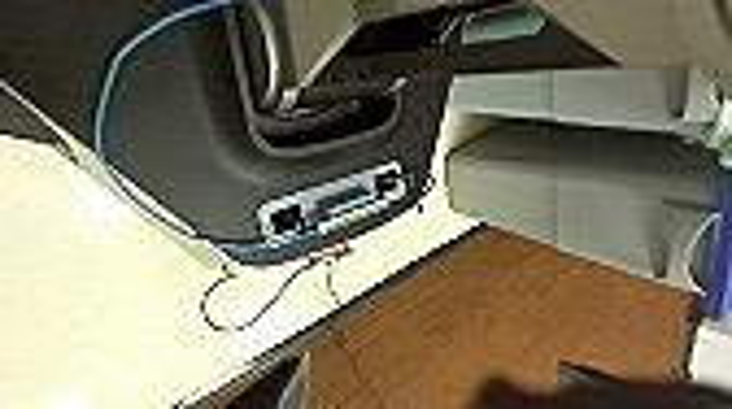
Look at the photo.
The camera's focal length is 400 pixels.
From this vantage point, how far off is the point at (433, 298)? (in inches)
about 48.7 inches
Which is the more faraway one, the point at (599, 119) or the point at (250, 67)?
the point at (599, 119)
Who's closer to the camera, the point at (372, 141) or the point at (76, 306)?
the point at (372, 141)
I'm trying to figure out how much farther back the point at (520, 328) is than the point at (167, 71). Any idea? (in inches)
about 49.6 inches
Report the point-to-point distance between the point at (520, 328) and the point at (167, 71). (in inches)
about 64.6 inches
